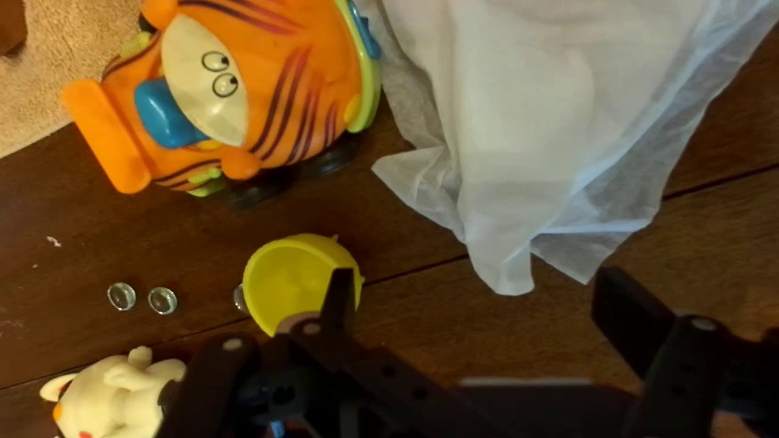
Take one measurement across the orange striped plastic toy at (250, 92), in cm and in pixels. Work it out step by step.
True size ≈ 13.1 cm
Edges: (61, 99), (379, 88)
Size in pixels = √((379 - 61)² + (99 - 88)²) = 318 px
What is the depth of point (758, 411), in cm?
11.3
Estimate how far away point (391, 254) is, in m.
0.238
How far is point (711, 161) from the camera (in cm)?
18.4
